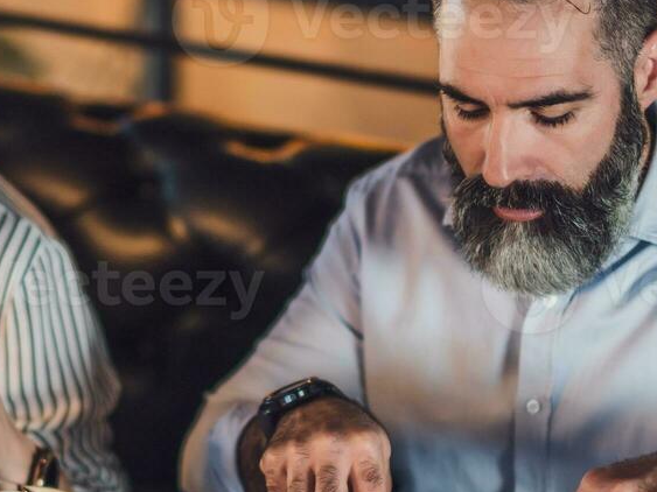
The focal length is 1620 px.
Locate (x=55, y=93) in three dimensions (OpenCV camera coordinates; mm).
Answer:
(-444, -247, 2640)

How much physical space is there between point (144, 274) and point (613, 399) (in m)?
0.86

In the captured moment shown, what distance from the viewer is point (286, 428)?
64.8 inches

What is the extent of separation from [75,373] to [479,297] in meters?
0.55

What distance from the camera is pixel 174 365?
2424 mm

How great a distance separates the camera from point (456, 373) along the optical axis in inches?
76.8

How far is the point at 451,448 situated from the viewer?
1953 mm

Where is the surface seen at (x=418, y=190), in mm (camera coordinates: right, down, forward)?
(112, -68, 2017)

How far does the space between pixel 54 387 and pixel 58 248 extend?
185 mm

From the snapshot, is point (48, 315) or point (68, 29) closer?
point (48, 315)

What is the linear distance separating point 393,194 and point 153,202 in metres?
0.56

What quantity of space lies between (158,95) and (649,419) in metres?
2.60

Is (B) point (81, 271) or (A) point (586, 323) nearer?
(A) point (586, 323)

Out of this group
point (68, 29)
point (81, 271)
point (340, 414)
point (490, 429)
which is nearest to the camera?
point (340, 414)

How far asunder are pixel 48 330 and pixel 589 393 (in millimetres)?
710

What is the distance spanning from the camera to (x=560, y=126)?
1.73 m

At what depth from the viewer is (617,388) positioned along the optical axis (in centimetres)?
184

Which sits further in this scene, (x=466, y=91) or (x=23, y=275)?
(x=23, y=275)

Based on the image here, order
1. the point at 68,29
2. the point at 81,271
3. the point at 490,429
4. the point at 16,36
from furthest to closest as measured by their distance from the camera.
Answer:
the point at 16,36 → the point at 68,29 → the point at 81,271 → the point at 490,429

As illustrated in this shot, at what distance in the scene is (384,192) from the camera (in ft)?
6.69

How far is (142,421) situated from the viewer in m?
2.45

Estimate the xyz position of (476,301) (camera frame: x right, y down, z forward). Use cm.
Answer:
(18, 7, 194)

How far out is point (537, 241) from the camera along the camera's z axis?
176 cm
